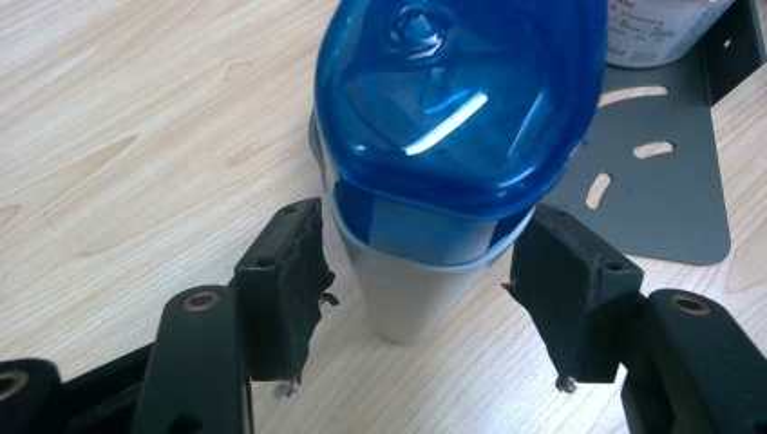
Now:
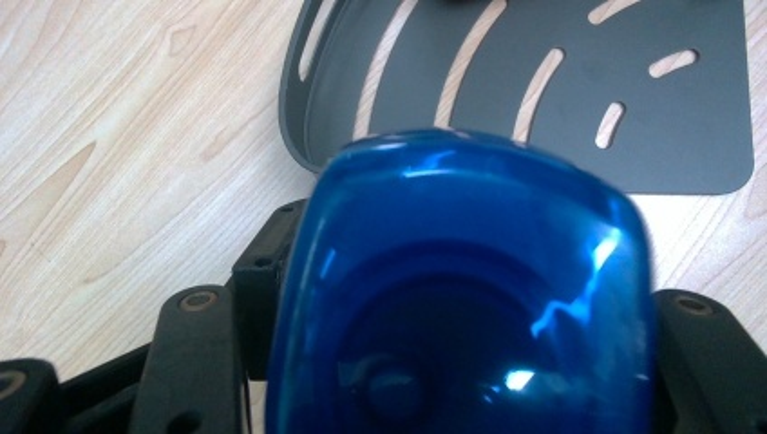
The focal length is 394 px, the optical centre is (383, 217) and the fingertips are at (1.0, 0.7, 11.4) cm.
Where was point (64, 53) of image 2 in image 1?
[135, 65]
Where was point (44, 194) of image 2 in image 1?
[74, 171]
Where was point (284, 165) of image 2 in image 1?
[301, 180]
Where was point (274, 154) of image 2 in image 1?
[295, 169]
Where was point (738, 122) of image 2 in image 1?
[715, 207]
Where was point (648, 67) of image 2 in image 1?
[633, 149]
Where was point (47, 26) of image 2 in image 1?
[128, 45]
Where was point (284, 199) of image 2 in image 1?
[290, 203]
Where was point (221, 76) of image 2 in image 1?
[262, 102]
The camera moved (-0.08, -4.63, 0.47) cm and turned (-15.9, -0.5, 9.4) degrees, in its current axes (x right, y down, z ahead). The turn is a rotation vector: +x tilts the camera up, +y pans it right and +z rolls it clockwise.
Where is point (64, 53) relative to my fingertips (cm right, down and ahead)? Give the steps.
Match in image 1: (135, 65)
Lens distortion: small
Corrected for the turn = (135, 65) rotated by (15.9, 0.5, -9.4) degrees = (69, -25)
Parallax in y = -25 − 53 = -78 px
Pixels from centre = -25 − 217 = -242 px
Depth = (focal length × move down − pixels from centre × move ahead) ÷ parallax = (394 × (-4.63) − (-242) × 0.47) ÷ (-78) = (-1824.22 − (-113.74)) ÷ (-78) = -1710.48 ÷ (-78) = 21.9 cm
Right of the camera ≈ -18.0 cm
Down from the camera ≈ -9.2 cm
From the fingertips = (right, down, depth) − fingertips = (-18.0, -9.2, 21.9) − (1.0, 0.7, 11.4) = (-19.0, -9.9, 10.5) cm
Is that point where the fingertips would close? no
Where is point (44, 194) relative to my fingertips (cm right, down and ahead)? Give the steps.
Match in image 1: (74, 171)
Lens distortion: small
Corrected for the turn = (74, 171) rotated by (15.9, 0.5, -9.4) degrees = (50, 110)
Parallax in y = 110 − 194 = -84 px
Pixels from centre = 110 − 217 = -107 px
Depth = (focal length × move down − pixels from centre × move ahead) ÷ parallax = (394 × (-4.63) − (-107) × 0.47) ÷ (-84) = (-1824.22 − (-50.29)) ÷ (-84) = -1773.93 ÷ (-84) = 21.1 cm
Right of the camera ≈ -18.4 cm
Down from the camera ≈ -1.3 cm
From the fingertips = (right, down, depth) − fingertips = (-18.4, -1.3, 21.1) − (1.0, 0.7, 11.4) = (-19.4, -2.0, 9.7) cm
Is that point where the fingertips would close? no
